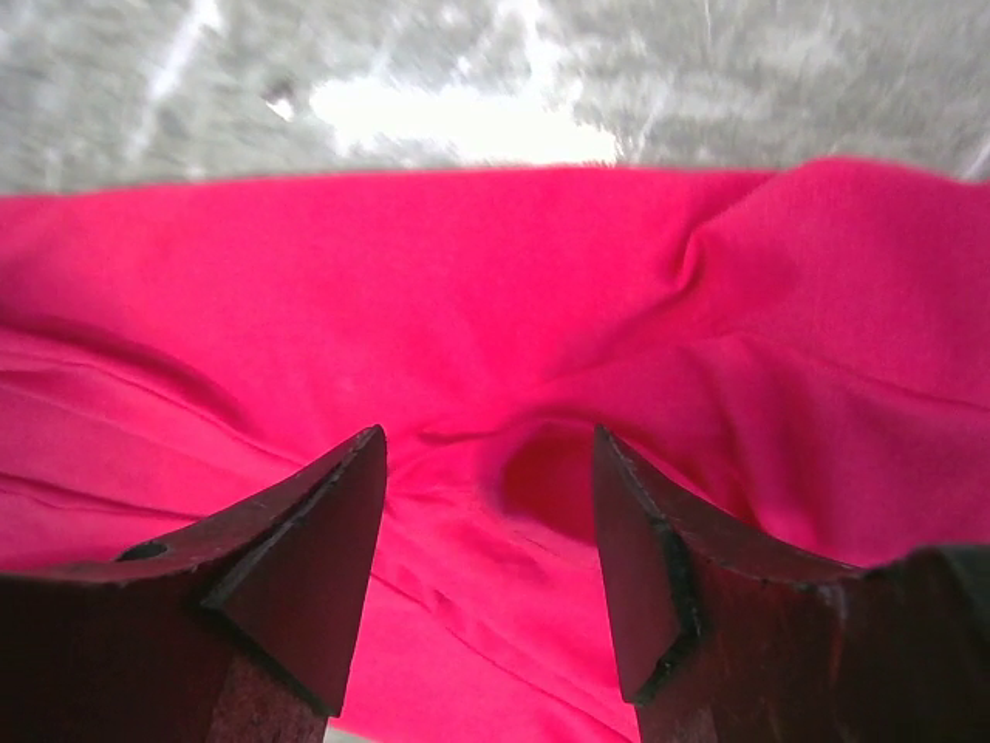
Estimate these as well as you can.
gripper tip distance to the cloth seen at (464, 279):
67 mm
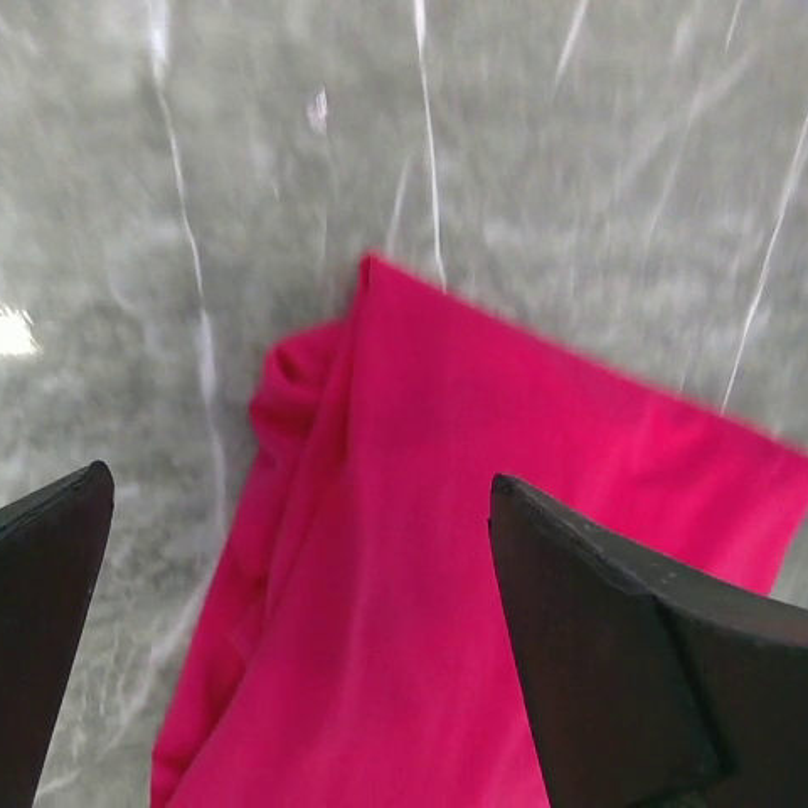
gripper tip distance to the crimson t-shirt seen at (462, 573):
130 mm
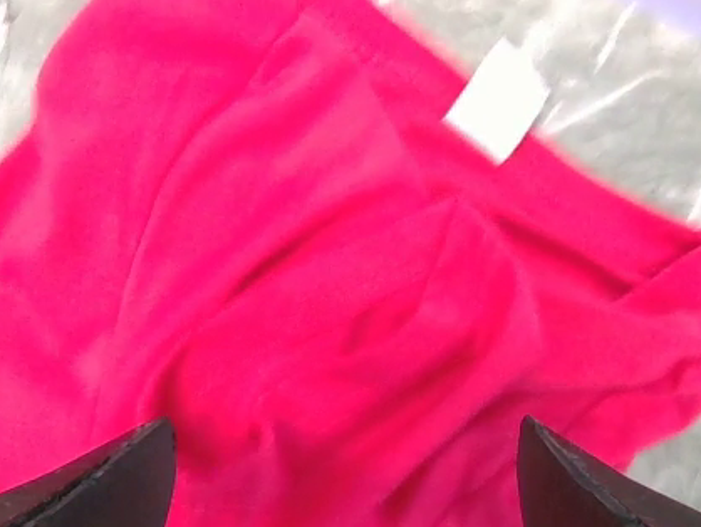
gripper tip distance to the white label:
149 mm
